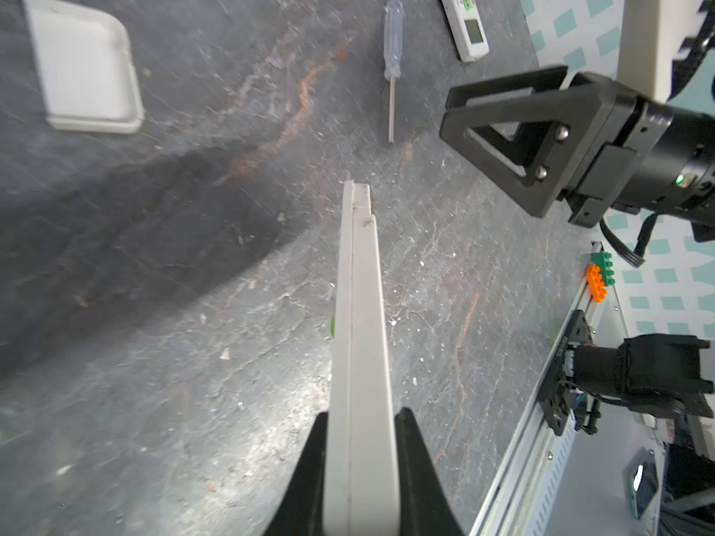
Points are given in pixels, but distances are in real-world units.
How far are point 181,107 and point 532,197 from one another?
215 mm

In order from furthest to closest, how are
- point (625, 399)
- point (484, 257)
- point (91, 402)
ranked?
1. point (625, 399)
2. point (484, 257)
3. point (91, 402)

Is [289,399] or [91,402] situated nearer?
[91,402]

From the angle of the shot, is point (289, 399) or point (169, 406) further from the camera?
point (289, 399)

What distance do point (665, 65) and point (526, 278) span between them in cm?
29.9

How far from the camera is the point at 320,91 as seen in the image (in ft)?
0.777

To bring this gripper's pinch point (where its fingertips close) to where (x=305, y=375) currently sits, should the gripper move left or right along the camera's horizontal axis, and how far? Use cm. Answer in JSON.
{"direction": "left", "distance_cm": 3.6}

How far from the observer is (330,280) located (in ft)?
0.749

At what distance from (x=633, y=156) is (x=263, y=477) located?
267 mm

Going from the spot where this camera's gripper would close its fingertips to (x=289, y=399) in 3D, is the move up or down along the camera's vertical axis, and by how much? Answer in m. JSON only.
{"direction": "down", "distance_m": 0.033}

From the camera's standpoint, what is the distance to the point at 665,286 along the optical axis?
0.589m

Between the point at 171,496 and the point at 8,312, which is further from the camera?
the point at 171,496

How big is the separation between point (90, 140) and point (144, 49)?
6.0 cm

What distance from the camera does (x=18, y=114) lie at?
0.138 m

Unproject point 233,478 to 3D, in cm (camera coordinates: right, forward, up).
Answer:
(-7.2, 17.9, -11.4)

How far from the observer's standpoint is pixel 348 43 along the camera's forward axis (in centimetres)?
25.8

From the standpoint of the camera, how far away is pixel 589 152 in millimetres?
154

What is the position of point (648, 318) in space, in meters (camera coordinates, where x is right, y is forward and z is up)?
(0.625, 0.635, -0.102)

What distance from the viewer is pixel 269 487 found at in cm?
19.0

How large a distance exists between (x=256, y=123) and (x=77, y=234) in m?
0.117

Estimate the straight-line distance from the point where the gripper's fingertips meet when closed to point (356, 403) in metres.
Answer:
0.032

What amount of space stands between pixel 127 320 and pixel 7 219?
0.062 metres

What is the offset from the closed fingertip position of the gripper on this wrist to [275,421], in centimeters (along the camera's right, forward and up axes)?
(-5.3, 10.0, -4.4)

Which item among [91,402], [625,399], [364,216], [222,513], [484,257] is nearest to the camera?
[364,216]

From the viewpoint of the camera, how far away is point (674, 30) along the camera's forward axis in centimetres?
14.7

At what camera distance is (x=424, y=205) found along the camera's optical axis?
30.0cm

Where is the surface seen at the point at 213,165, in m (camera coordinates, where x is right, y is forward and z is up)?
(-0.089, 0.185, 0.059)
